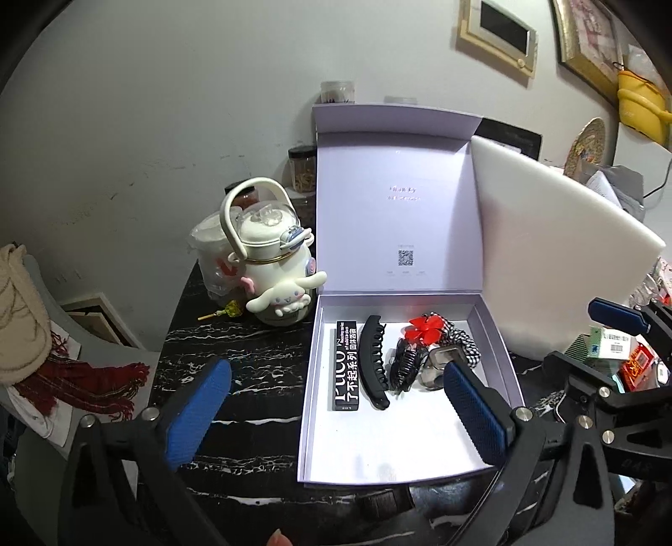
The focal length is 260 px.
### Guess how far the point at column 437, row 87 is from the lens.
14.9 inches

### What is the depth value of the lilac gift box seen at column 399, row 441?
9.1 inches

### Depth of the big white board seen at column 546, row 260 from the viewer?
8.8 inches

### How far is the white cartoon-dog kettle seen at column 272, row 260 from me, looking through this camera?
11.0 inches

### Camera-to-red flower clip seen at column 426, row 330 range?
11.9 inches

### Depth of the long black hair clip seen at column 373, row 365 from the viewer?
11.3 inches

